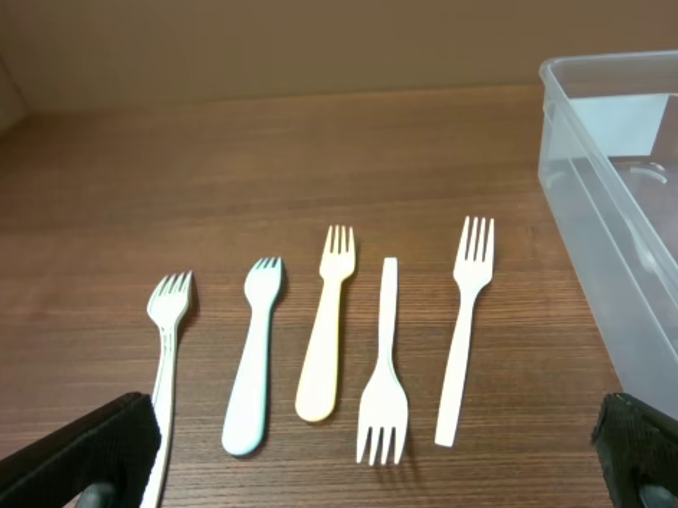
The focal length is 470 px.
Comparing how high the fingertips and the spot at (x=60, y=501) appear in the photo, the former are higher.
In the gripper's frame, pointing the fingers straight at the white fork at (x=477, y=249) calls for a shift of 7.4cm to the right and 8.5cm down.
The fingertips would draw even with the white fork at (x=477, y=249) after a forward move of 25.1cm.
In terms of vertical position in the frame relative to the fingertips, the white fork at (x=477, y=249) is further up.
